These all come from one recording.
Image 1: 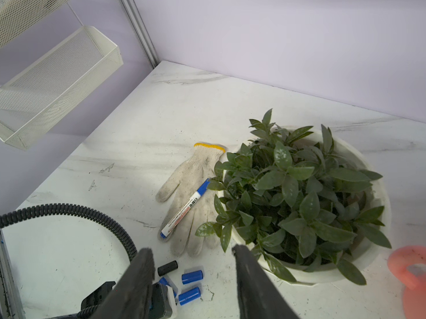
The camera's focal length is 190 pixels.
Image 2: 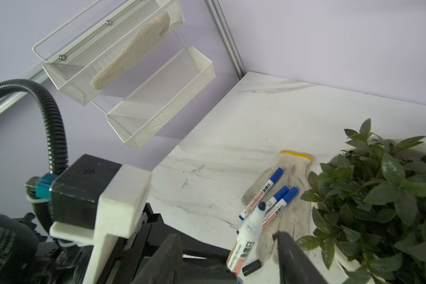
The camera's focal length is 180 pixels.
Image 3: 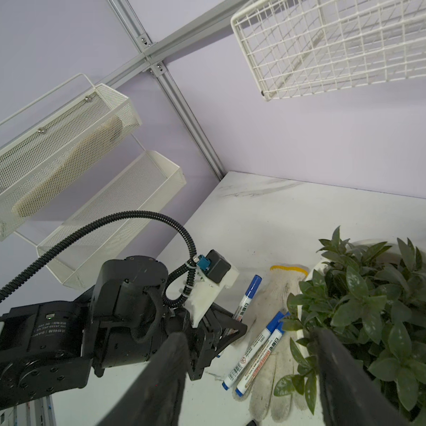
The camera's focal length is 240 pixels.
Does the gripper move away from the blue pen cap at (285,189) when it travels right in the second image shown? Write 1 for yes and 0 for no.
0
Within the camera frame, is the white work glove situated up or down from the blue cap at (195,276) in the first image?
up
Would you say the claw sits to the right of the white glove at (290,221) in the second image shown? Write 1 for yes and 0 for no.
0
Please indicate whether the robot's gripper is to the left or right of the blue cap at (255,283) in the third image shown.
left
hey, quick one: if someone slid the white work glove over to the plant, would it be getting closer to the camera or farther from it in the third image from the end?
closer
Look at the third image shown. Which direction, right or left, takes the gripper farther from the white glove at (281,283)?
left
